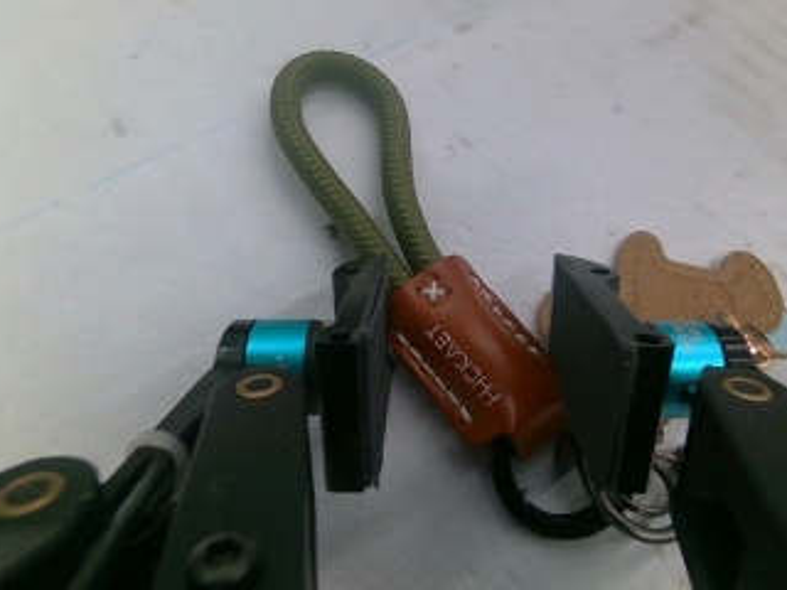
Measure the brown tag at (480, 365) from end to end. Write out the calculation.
Real span ≈ 3.6 cm
Endpoints: (412, 280), (542, 441)
Span in the image = sqrt((542 - 412)^2 + (441 - 280)^2) = 207 px
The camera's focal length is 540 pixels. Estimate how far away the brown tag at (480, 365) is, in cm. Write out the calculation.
Depth = focal length * real span / span in the image = 540 * 3.6 / 207 = 9.4 cm
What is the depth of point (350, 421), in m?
0.07
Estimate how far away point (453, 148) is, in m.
0.14
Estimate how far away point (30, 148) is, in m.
0.12
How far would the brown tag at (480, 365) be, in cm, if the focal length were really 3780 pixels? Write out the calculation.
Depth = focal length * real span / span in the image = 3780 * 3.6 / 207 = 65.7 cm
